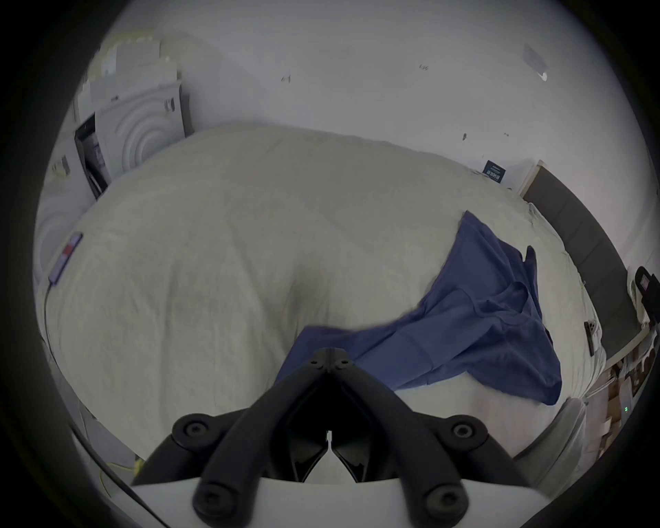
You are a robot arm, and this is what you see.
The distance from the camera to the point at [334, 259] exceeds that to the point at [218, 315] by 0.079m.
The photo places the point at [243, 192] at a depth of 0.356m.
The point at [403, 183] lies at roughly 0.495m from the camera.
